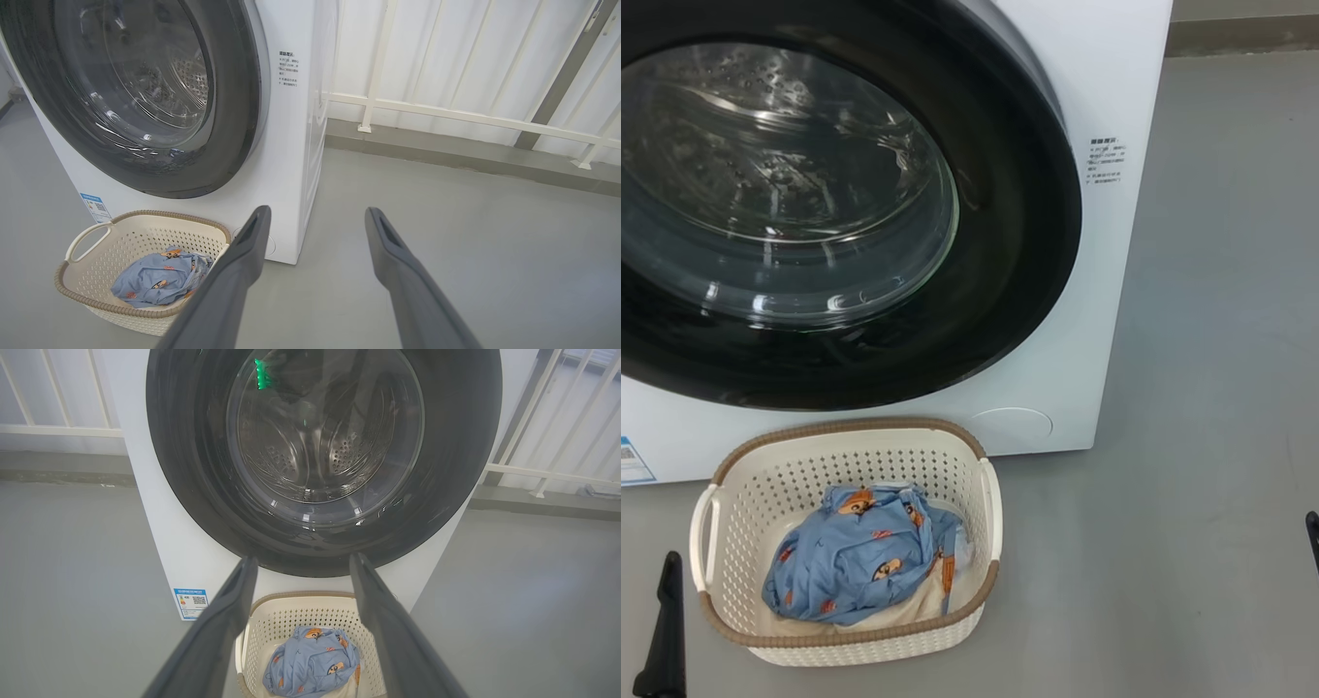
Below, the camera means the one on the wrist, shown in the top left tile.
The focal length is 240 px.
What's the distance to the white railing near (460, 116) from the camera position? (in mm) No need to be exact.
1068
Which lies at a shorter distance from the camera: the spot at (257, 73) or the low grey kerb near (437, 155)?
spot at (257, 73)
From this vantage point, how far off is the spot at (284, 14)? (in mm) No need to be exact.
303
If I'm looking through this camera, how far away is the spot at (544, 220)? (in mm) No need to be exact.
806
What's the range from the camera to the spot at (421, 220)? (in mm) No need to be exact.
771
